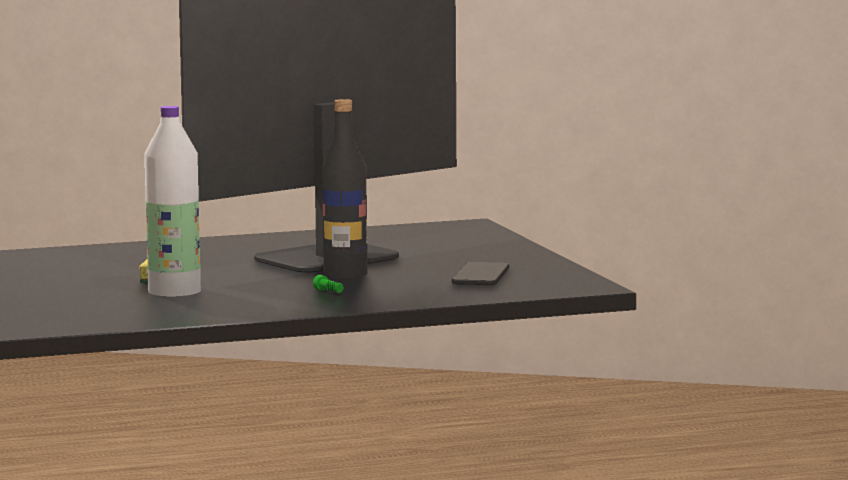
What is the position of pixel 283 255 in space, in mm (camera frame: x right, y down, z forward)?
(-249, 27, 4668)

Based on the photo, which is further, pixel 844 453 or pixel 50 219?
pixel 50 219

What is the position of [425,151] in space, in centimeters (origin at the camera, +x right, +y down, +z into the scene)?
(0.3, -16.1, 478.9)

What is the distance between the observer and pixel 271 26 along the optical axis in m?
4.538

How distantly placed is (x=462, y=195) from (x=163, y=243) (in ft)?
8.571

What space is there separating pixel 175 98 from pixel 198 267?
2722 mm

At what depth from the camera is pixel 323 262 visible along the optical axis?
181.17 inches

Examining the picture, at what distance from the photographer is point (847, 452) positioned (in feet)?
20.227

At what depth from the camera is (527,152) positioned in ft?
22.480

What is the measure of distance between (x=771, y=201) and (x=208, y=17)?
2595mm

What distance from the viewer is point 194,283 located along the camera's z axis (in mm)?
4393

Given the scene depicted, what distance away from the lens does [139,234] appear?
7171 mm

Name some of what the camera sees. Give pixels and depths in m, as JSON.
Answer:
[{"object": "phone", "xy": [480, 273], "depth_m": 4.503}, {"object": "monitor", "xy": [291, 88], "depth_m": 4.583}]

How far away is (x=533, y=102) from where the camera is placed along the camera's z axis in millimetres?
6824

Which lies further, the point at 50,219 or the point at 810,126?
the point at 50,219

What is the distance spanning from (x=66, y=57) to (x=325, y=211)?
9.093 ft

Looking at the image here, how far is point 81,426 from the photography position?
254.48 inches
